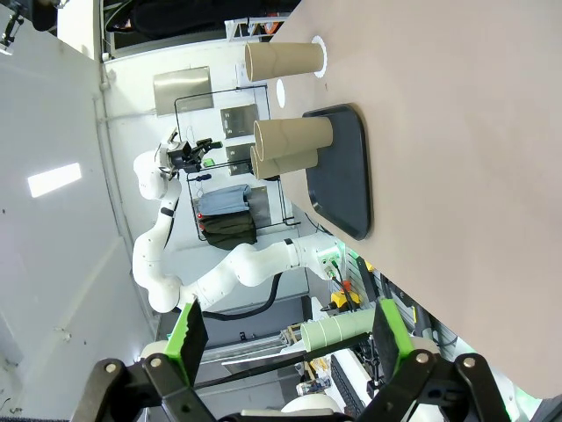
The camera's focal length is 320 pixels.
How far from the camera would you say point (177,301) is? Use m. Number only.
1.12
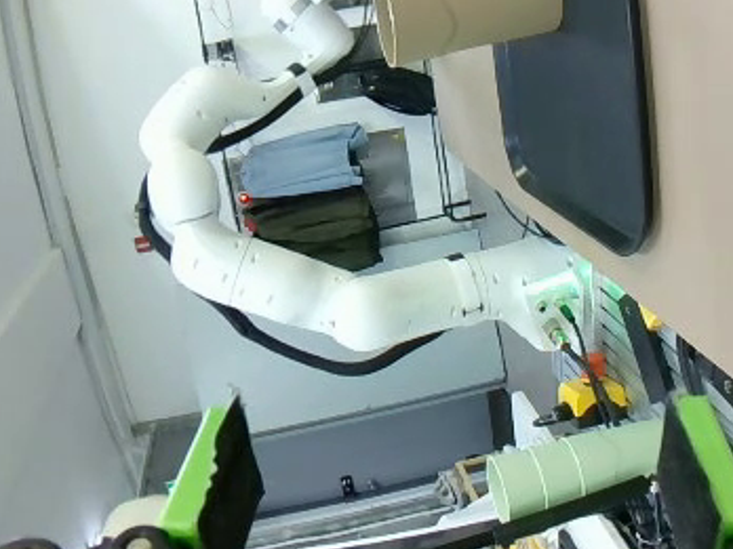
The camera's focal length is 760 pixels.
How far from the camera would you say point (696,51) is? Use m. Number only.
0.44
